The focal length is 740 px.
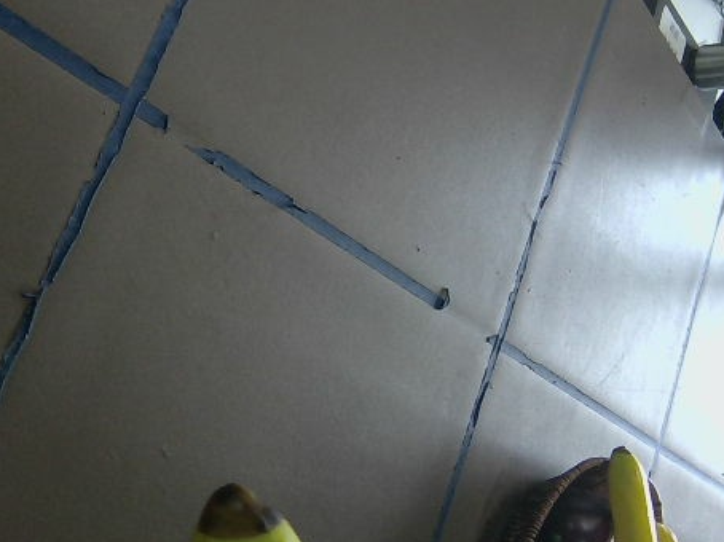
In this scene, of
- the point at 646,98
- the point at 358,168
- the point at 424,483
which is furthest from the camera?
the point at 646,98

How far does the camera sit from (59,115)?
346mm

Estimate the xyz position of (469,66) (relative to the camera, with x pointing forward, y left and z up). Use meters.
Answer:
(0.579, -0.083, 0.159)

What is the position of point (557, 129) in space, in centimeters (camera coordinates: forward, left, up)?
(68.3, -17.6, 12.8)

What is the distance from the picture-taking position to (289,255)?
1.525 feet

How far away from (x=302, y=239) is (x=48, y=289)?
0.168m

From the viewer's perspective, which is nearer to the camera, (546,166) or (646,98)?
(546,166)

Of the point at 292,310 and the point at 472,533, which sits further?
the point at 472,533

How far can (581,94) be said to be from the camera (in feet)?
2.321

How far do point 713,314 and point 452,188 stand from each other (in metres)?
0.605

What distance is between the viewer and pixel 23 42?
0.330 metres

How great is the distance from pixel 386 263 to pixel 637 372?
454 millimetres

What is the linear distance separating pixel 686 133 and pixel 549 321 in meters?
0.348

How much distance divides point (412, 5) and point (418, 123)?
8.3 centimetres

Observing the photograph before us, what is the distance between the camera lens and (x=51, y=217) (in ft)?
1.146

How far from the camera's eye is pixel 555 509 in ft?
2.289

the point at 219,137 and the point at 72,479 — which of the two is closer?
the point at 72,479

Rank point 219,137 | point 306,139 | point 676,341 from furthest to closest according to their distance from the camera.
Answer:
point 676,341, point 306,139, point 219,137

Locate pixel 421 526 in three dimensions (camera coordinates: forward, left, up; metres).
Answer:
(0.595, -0.046, -0.201)

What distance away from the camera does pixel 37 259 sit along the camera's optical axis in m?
0.346

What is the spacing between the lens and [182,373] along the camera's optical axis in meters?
0.415

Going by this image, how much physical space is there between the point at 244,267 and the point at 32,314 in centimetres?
13.0

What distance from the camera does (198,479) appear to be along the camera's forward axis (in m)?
0.431
